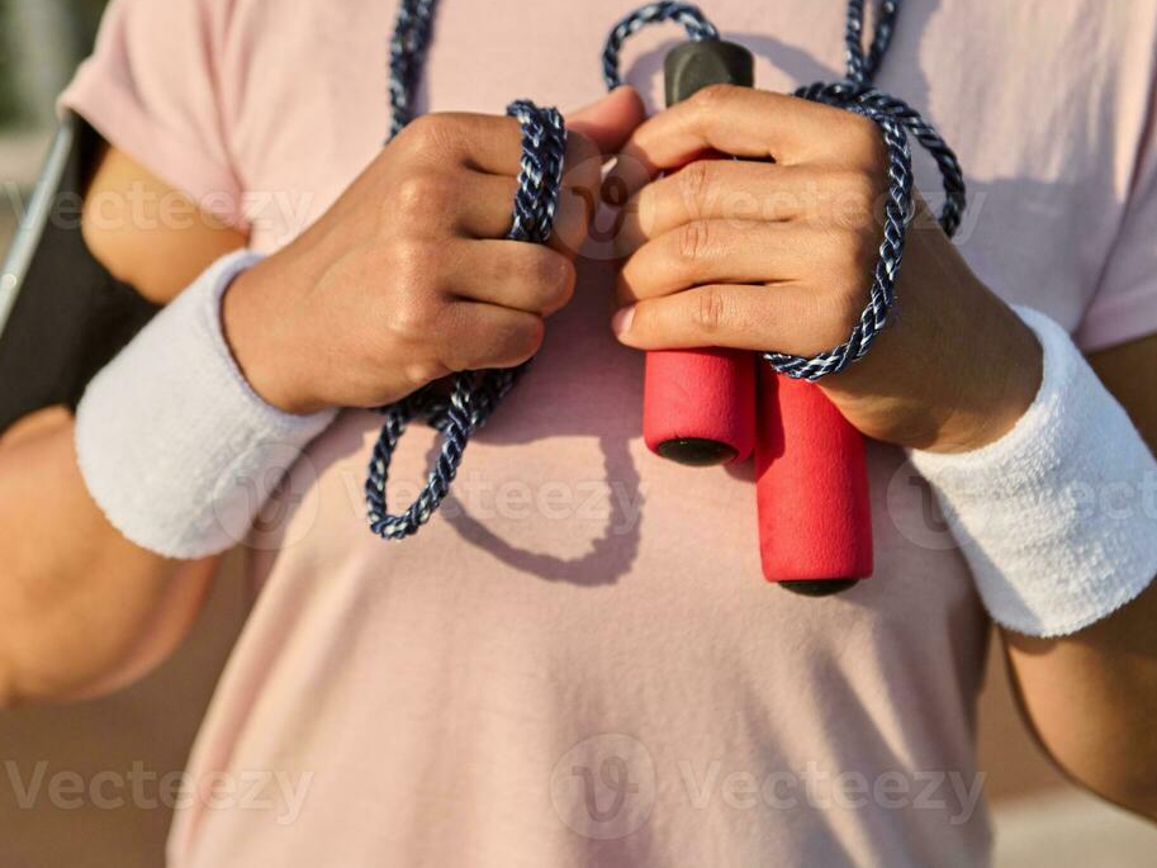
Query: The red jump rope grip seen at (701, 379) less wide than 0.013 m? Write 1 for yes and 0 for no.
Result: 0
